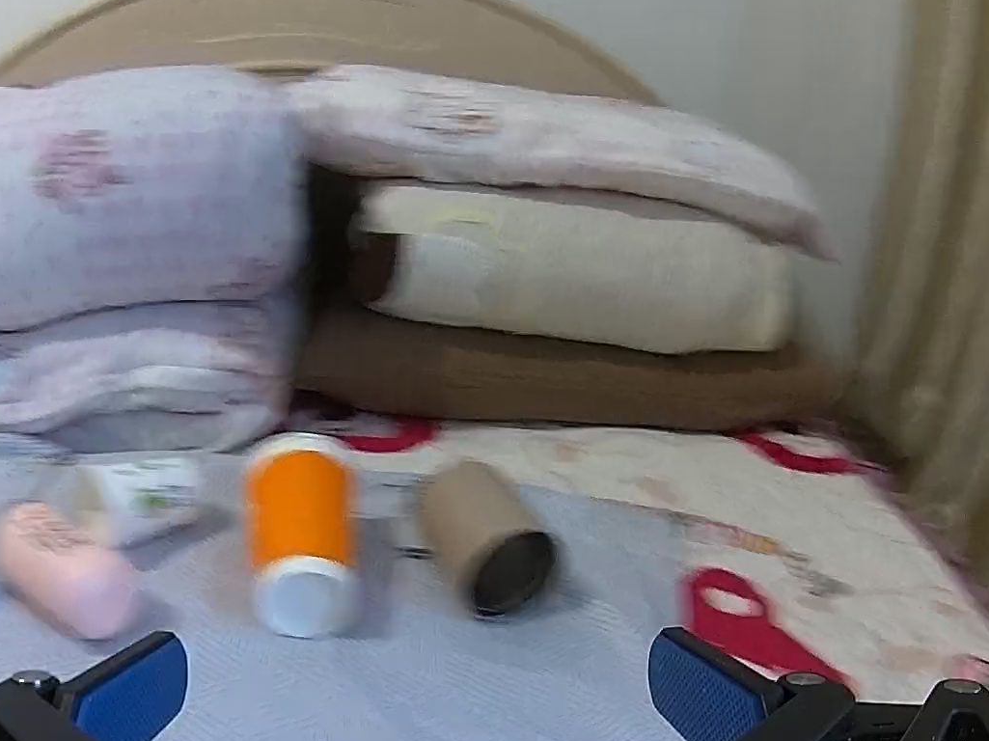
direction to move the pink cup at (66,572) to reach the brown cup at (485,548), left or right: right
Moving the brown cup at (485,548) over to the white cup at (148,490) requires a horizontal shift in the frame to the left.
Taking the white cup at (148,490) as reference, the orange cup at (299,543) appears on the right side in the photo.
